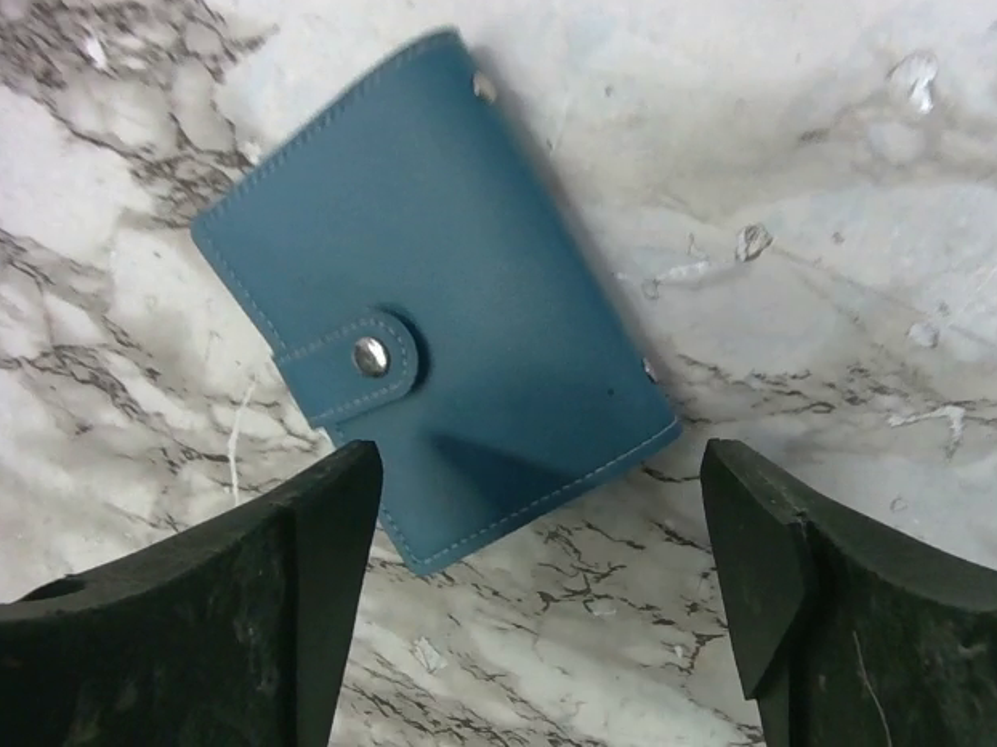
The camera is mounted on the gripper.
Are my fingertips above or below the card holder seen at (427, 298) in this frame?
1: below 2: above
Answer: 1: below
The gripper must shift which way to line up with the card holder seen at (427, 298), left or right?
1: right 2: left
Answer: 2: left
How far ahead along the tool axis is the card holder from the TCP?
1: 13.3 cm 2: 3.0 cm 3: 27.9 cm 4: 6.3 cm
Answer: 2: 3.0 cm
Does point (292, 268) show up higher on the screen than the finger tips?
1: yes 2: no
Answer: 1: yes
